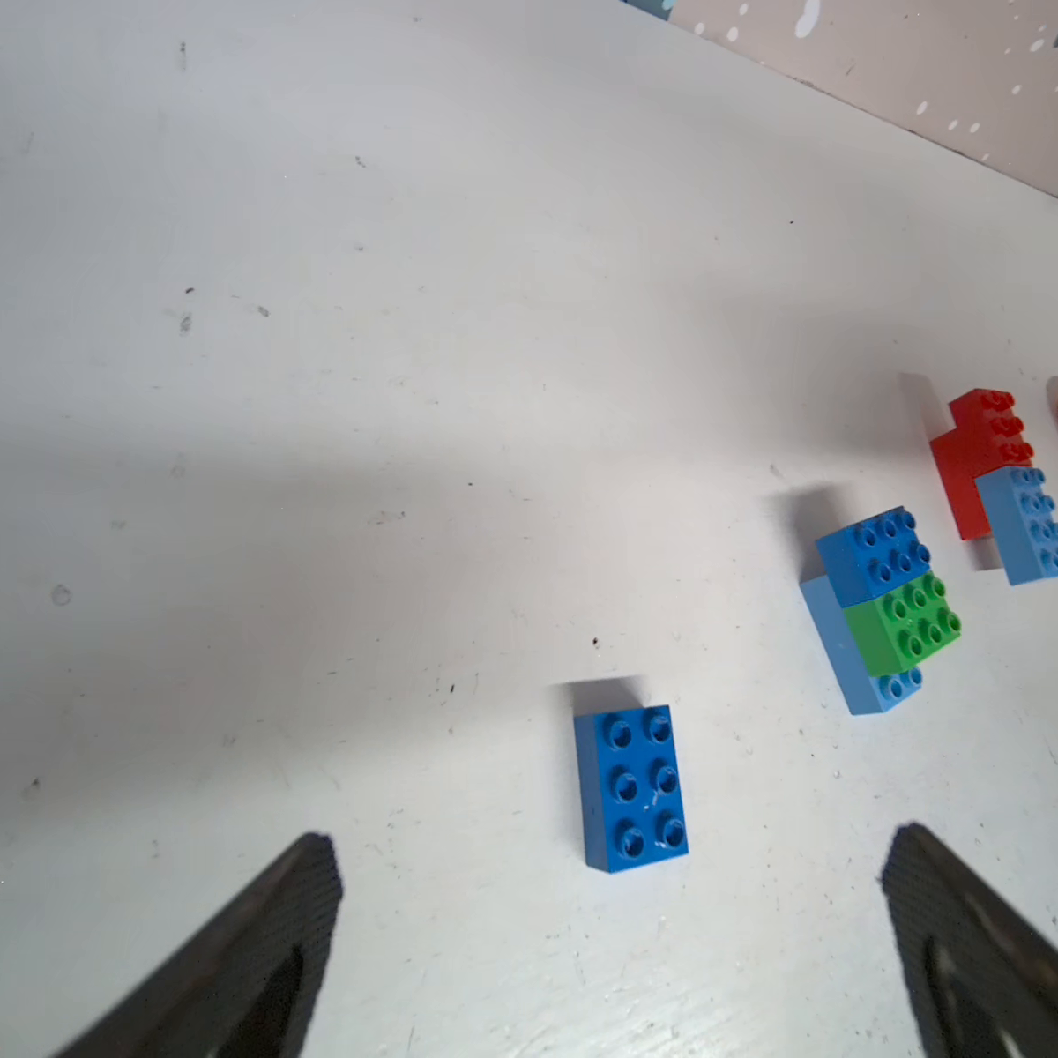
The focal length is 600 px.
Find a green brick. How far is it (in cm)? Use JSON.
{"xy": [905, 626], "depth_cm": 26.8}
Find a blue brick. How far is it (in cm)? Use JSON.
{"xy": [623, 743], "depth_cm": 21.0}
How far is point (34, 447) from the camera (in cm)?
17.8
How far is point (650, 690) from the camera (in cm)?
24.3
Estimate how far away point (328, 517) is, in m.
0.209
